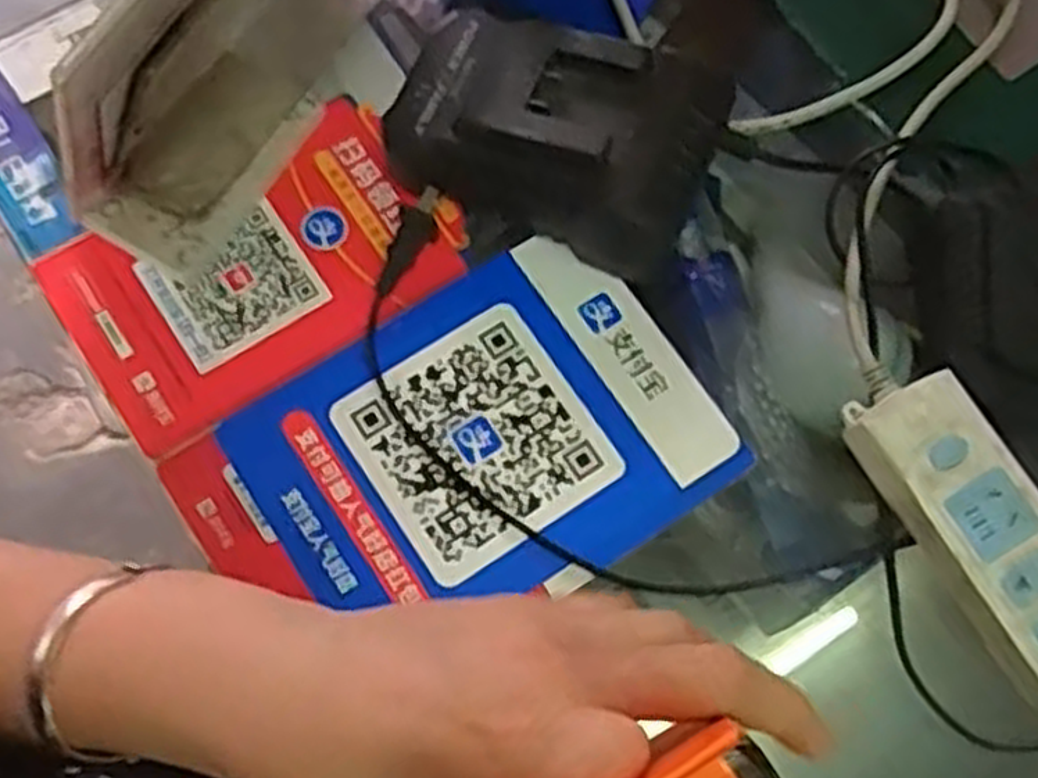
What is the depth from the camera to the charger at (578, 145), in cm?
49.6
